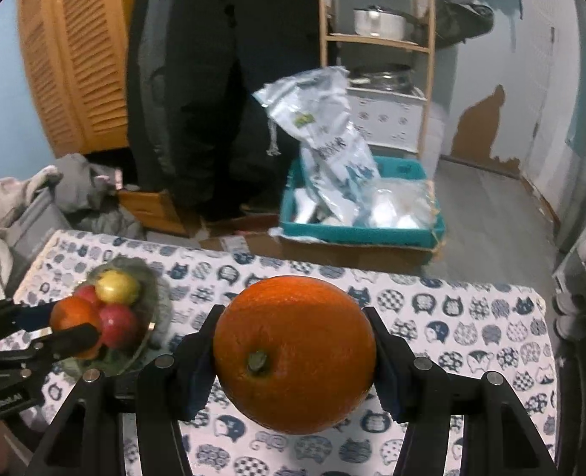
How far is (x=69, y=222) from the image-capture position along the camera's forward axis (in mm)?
711

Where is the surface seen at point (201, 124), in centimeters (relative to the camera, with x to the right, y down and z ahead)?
(-20.2, -25.4, 52.1)

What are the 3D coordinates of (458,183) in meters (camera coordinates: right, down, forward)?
(0.918, -0.309, 1.237)

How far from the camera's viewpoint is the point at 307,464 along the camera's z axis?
0.721 ft

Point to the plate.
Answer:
(150,306)

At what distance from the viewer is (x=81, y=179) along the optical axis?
0.70 m

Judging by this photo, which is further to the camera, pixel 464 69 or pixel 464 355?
pixel 464 69

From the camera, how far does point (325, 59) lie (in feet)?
1.89

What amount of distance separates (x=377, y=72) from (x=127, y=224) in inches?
42.47

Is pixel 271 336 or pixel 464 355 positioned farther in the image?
pixel 464 355

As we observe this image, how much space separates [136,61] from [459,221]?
133.9cm

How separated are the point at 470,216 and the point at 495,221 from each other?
0.16m

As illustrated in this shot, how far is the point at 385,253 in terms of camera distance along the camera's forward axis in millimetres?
537

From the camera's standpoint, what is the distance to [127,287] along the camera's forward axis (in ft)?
1.18

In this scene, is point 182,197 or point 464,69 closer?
point 182,197

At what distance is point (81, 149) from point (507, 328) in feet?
4.61

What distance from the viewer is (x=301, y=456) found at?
0.23m

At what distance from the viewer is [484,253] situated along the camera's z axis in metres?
0.89
